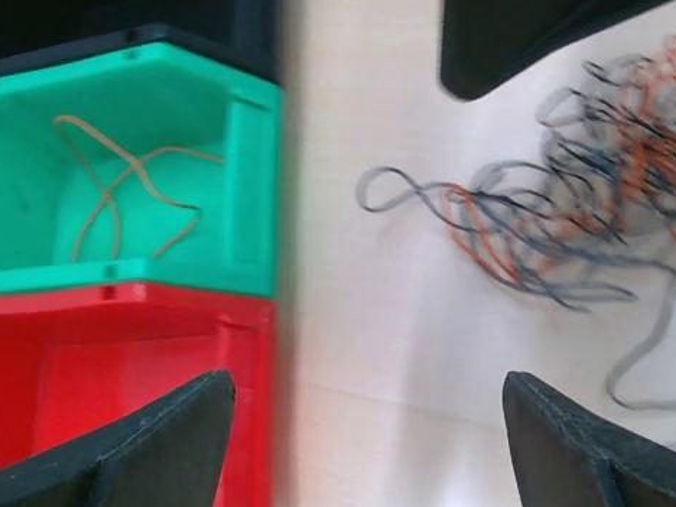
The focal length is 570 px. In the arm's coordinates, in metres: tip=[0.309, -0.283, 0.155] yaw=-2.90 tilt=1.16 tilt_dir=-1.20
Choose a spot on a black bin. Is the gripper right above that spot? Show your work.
Black bin: at (26, 16)
Where the gripper would land: (458, 419)
Error right in the image ≈ -0.253 m
Error up in the image ≈ 0.254 m
Image right, in the arm's axes = (cos(yaw), sin(yaw)) = (cos(-2.90), sin(-2.90)) = (-0.971, -0.239)
Image up, in the arm's axes = (-sin(yaw), cos(yaw)) = (0.239, -0.971)
Move = error right × image right + error up × image up = -0.253 × (-0.971, -0.239) + 0.254 × (0.239, -0.971) = (0.306, -0.186) m
New position = tip + move = (0.309, -0.283) + (0.306, -0.186) = (0.615, -0.469) m
Length of the move = √(0.306² + (-0.186)²) = 0.358 m
Lined up (within 0.02 m)? 0.358 ≥ 0.02, so no
